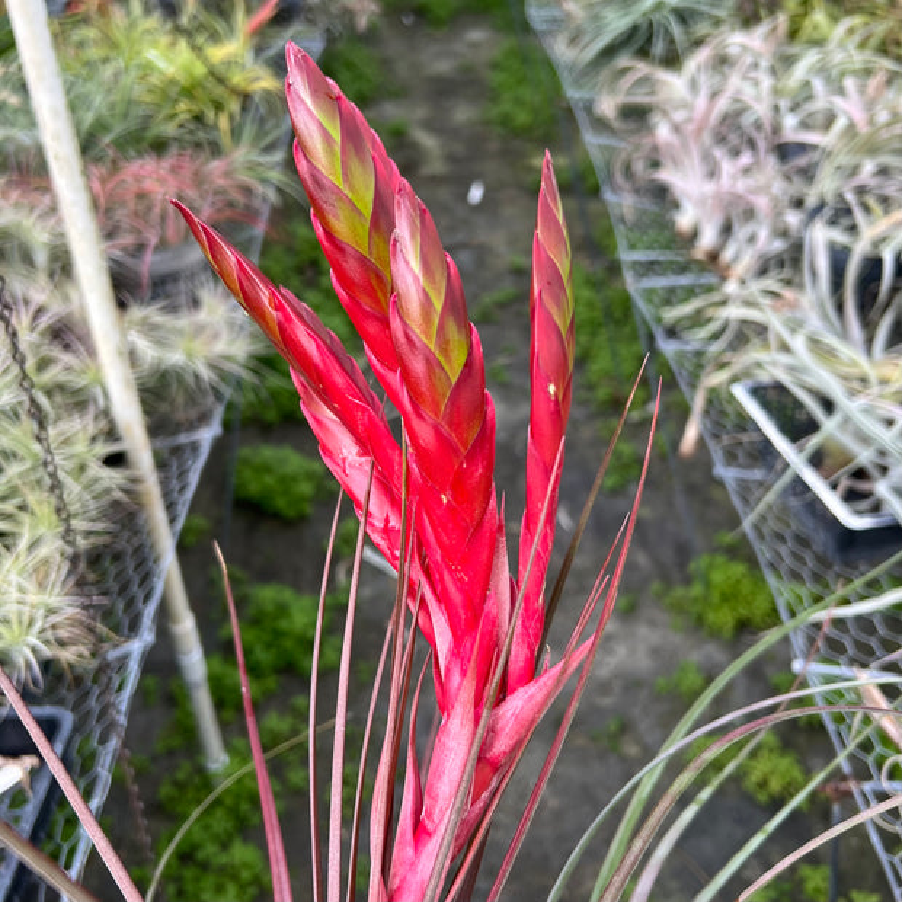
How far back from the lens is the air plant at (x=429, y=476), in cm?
About 33 cm from the camera.
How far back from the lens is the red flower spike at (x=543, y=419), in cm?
About 34 cm from the camera.
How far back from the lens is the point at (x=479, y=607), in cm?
About 36 cm from the camera.
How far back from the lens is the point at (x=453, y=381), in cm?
About 31 cm from the camera.
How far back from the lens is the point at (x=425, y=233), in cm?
About 30 cm from the camera.
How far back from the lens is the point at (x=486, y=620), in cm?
About 36 cm from the camera.
